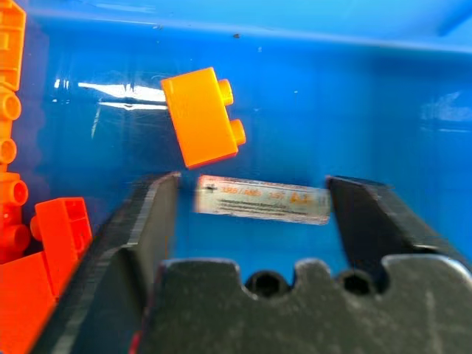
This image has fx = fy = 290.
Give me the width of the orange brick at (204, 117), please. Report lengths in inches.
0.7
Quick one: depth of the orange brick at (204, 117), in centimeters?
9.7
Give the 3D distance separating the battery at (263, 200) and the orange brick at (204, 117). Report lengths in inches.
1.4
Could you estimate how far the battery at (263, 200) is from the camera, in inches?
4.1
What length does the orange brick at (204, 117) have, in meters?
0.031
